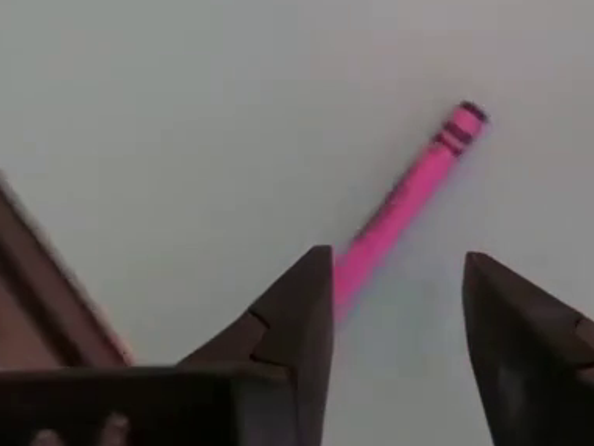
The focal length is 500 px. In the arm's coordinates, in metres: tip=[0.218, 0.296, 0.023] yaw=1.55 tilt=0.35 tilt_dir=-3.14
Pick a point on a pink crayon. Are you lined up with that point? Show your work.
Pink crayon: pixel (404, 194)
Spot straight below the gripper: (396, 256)
Gap right in the image ~ 0.002 m
Gap up in the image ~ 0.016 m
Image right, in the arm's axes = (cos(yaw), sin(yaw)) = (cos(1.55), sin(1.55)) = (0.021, 1.000)
Image up, in the arm's axes = (-sin(yaw), cos(yaw)) = (-1.000, 0.021)
Move = gap right * image right + gap up * image up = 0.002 * (0.021, 1.000) + 0.016 * (-1.000, 0.021) = (-0.016, 0.002) m
Target = tip + move = (0.218, 0.296) + (-0.016, 0.002) = (0.202, 0.298) m
Length of the move = sqrt((-0.016)**2 + 0.002**2) = 0.016 m
Lined up (within 0.02 m)? 0.016 < 0.02, so yes
